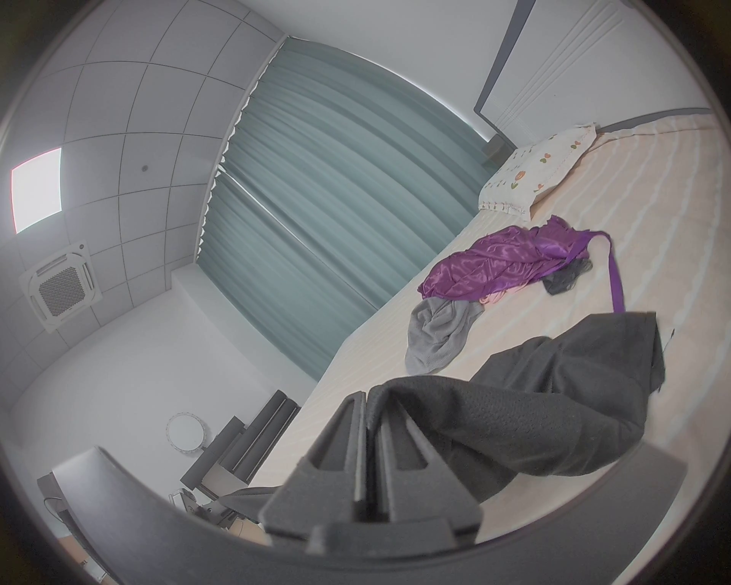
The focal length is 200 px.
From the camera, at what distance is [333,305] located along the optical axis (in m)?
2.08

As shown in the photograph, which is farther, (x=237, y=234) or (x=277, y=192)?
(x=237, y=234)

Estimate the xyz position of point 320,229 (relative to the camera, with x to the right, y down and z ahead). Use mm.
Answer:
(-415, -587, 1763)

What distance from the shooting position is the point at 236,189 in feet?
6.04

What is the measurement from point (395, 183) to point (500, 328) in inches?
56.31

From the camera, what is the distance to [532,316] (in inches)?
11.04

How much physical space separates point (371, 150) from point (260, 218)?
133.9cm

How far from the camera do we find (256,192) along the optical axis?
1793 mm

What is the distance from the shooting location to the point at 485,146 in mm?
1103

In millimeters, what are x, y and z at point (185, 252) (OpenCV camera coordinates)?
(-2666, -599, 2266)

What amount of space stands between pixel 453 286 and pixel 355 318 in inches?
65.41

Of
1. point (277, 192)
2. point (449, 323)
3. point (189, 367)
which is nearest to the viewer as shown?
point (449, 323)

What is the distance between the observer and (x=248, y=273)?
2.28m

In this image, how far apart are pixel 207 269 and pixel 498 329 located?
3.53m

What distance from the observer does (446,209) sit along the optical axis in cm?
139.4

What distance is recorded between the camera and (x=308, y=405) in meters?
1.06

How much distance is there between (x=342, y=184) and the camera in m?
1.53

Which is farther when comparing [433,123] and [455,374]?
[433,123]

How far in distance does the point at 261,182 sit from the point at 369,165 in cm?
114.7

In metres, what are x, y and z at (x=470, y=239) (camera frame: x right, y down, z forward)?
(0.507, -0.256, 0.864)

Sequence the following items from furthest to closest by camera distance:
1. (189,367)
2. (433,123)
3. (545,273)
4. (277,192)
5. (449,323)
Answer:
(189,367) → (277,192) → (433,123) → (449,323) → (545,273)

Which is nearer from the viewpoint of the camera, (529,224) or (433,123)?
(529,224)

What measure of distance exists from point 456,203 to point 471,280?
1216mm
